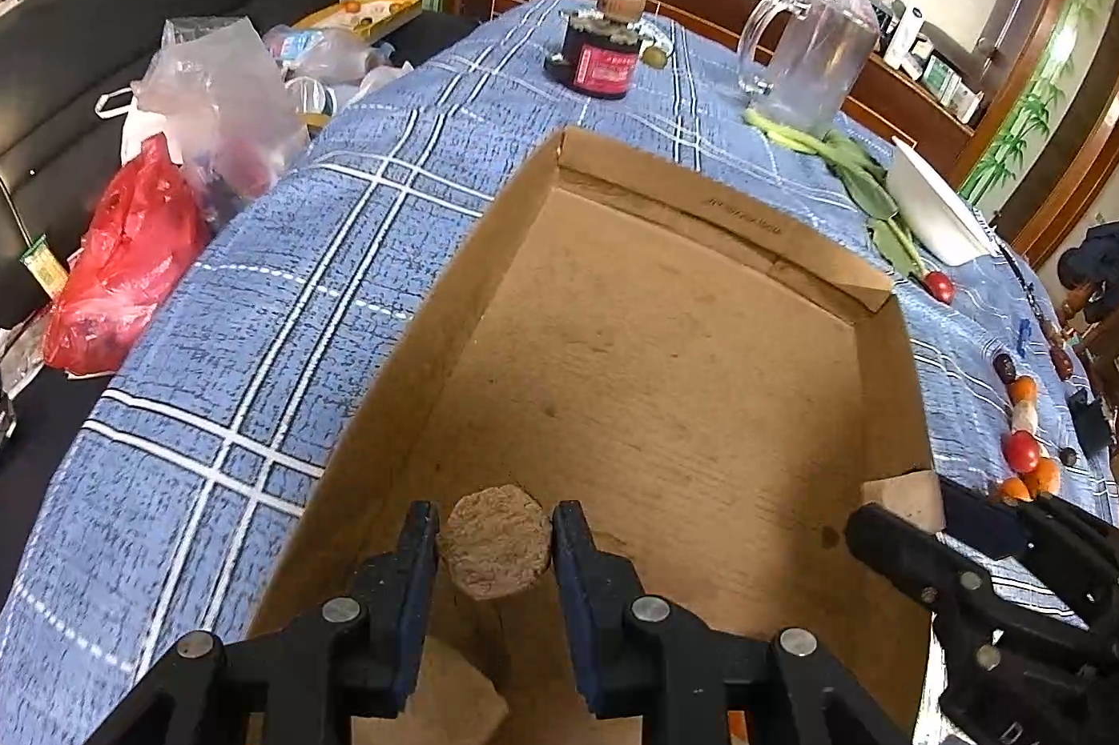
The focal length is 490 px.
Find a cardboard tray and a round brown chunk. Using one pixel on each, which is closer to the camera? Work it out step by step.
Cardboard tray: pixel (638, 343), depth ≈ 19.7 cm
Round brown chunk: pixel (496, 538), depth ≈ 11.2 cm
Comparison: 11.2 < 19.7
Closer to the camera: round brown chunk
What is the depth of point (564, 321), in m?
0.20
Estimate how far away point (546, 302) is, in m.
0.20
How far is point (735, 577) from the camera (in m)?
0.15
